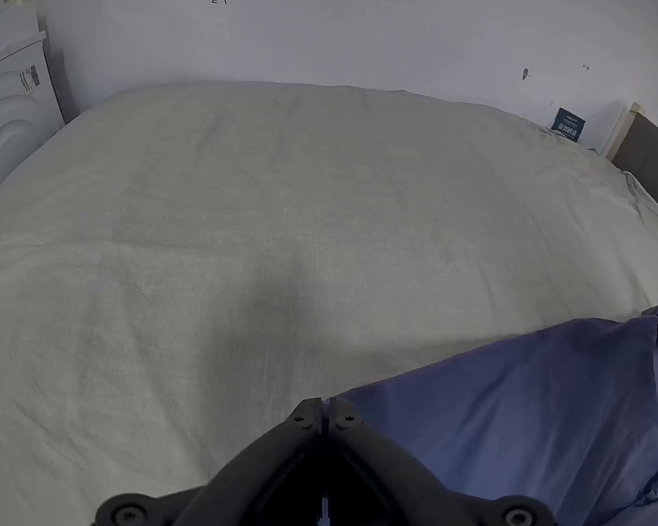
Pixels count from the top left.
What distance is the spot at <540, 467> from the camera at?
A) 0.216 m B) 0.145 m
B) 0.145 m
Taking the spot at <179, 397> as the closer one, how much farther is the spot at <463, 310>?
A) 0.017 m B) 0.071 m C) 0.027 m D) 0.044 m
B) 0.071 m
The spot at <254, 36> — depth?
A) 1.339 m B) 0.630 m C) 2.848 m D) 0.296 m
B) 0.630 m
